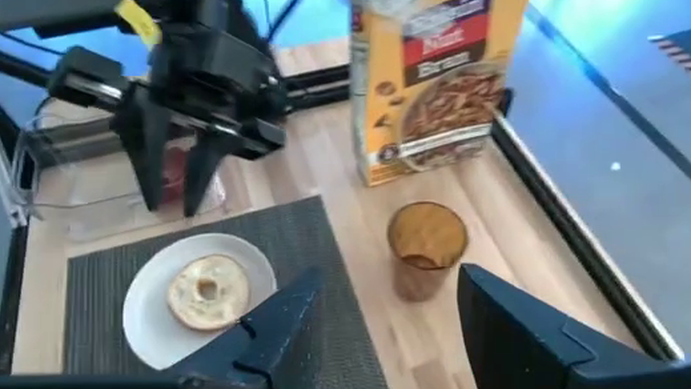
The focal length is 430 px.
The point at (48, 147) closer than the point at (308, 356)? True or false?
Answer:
false
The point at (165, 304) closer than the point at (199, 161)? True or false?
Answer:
false
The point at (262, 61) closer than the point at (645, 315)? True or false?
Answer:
true
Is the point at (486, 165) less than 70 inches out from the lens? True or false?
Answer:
true
